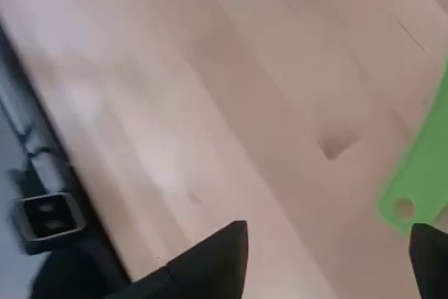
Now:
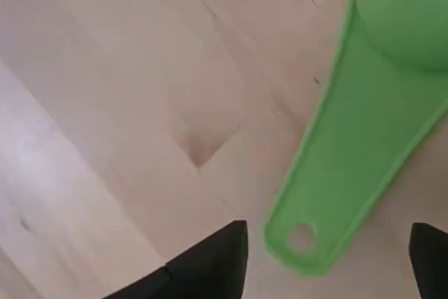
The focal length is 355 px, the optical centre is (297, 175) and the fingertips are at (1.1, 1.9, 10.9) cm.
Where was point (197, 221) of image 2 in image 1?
[324, 200]
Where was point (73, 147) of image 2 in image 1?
[241, 147]
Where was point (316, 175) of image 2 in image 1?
[419, 167]
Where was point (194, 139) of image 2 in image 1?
[330, 141]
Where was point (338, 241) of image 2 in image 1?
[431, 214]
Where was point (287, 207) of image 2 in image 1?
[396, 188]
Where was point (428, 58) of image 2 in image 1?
out of view
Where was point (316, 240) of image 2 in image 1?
[415, 211]
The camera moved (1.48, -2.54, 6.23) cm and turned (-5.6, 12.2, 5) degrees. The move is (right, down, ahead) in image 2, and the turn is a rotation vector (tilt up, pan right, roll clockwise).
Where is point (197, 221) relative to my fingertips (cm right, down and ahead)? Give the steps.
Match in image 1: (324, 200)
Lens distortion: small
Corrected for the turn = (324, 200) rotated by (5.6, -12.2, -5) degrees = (249, 166)
Disparity in y = 166 - 221 = -55 px
Pixels from centre = 166 - 175 = -9 px
Depth = (focal length * move down - pixels from centre * move ahead) / disparity = (355 * (-2.54) - (-9) * 6.23) / (-55) = (-901.7 - (-56.07)) / (-55) = -845.63 / (-55) = 15.4 cm
Right of the camera = (x - centre x) * depth / focal length = (197 - 297) * 15.4 / 355 = -4.3 cm
Down from the camera = (y - centre y) * depth / focal length = (221 - 175) * 15.4 / 355 = 2.0 cm
Offset = (right, down, depth) - fingertips = (-4.3, 2.0, 15.4) - (1.1, 1.9, 10.9) = (-5.4, 0.1, 4.5) cm
Between the fingers? no
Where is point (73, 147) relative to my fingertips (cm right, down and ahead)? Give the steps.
Match in image 1: (241, 147)
Lens distortion: small
Corrected for the turn = (241, 147) rotated by (5.6, -12.2, -5) degrees = (154, 118)
Disparity in x = 154 - 73 = 81 px
Pixels from centre = 154 - 297 = -143 px
Depth = (focal length * move right - pixels from centre * move ahead) / disparity = (355 * 1.48 - (-143) * 6.23) / 81 = (525.4 - (-890.89)) / 81 = 1416.29 / 81 = 17.5 cm
Right of the camera ~ -11.2 cm
Down from the camera ~ -1.4 cm
Offset = (right, down, depth) - fingertips = (-11.2, -1.4, 17.5) - (1.1, 1.9, 10.9) = (-12.3, -3.3, 6.6) cm
Between the fingers? no
